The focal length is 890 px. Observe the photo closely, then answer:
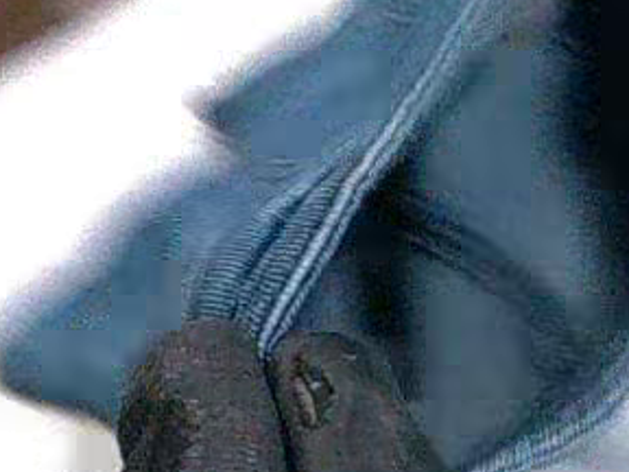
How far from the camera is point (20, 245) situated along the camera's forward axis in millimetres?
436

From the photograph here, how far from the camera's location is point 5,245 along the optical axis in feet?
1.448

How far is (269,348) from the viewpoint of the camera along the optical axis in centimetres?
9.8

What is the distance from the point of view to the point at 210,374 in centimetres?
7.8

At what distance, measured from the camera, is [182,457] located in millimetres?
66

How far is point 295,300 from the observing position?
0.332 feet

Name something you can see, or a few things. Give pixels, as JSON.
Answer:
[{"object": "blue denim garment", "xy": [529, 99]}]

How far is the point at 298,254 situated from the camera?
0.104 m
